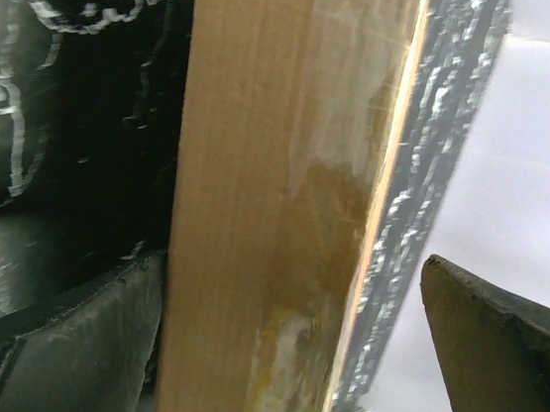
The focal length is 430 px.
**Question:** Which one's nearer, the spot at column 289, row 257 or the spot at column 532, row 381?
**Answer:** The spot at column 532, row 381, it seems.

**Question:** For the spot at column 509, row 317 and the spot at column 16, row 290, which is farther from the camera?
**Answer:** The spot at column 16, row 290 is the more distant one.

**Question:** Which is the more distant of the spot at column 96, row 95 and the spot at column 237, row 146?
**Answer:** Farther: the spot at column 96, row 95

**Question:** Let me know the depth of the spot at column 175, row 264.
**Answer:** It's about 5.3 inches away.

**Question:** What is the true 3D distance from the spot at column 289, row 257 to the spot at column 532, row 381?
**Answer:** Roughly 2.6 inches.

